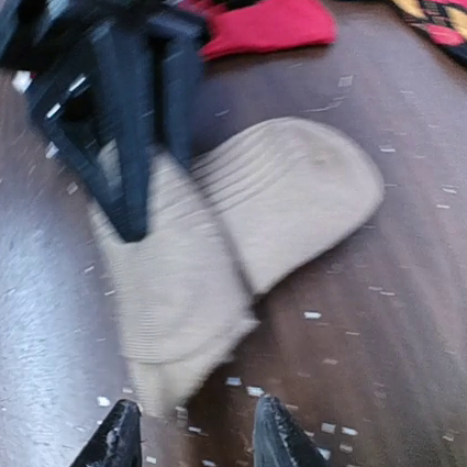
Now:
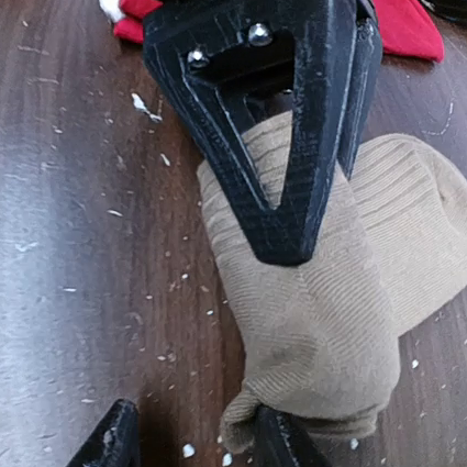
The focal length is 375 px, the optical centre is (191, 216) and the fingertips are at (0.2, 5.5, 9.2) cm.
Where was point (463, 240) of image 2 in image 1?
[336, 193]
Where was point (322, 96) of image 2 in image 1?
[118, 113]
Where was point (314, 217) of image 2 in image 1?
[139, 200]
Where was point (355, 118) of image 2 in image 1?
[173, 119]
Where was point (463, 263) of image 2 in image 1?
[334, 213]
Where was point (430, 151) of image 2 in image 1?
[303, 126]
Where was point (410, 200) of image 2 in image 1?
[278, 172]
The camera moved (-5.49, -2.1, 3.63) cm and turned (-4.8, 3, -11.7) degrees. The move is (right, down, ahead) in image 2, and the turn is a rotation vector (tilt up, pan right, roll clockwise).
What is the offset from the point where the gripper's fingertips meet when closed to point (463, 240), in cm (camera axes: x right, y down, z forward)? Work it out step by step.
In image 1: (336, 193)
Lens distortion: too large to triangulate
Estimated depth ≈ 13.1 cm
Right of the camera ≈ 11.6 cm
Down from the camera ≈ 1.0 cm
Offset = (right, down, depth) - fingertips = (11.6, 1.0, 13.1) - (0.2, 5.5, 9.2) = (11.4, -4.5, 3.9) cm
If I closed now, would that point be between the fingertips? no
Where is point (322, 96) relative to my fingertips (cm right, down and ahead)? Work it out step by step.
In image 1: (118, 113)
Lens distortion: large, but it mostly cancels out here
Without the rotation = (118, 113) rotated by (4.8, -3, 11.7) degrees = (122, 62)
Disparity in x = 122 - 322 = -200 px
Pixels from centre = 122 - 191 = -69 px
Depth = (focal length * move right - pixels from centre * move ahead) / disparity = (375 * (-5.49) - (-69) * 3.63) / (-200) = (-2058.75 - (-250.47)) / (-200) = -1808.28 / (-200) = 9.0 cm
Right of the camera ≈ 3.4 cm
Down from the camera ≈ -3.1 cm
Offset = (right, down, depth) - fingertips = (3.4, -3.1, 9.0) - (0.2, 5.5, 9.2) = (3.2, -8.6, -0.2) cm
If I closed now, would that point be between the fingertips? no
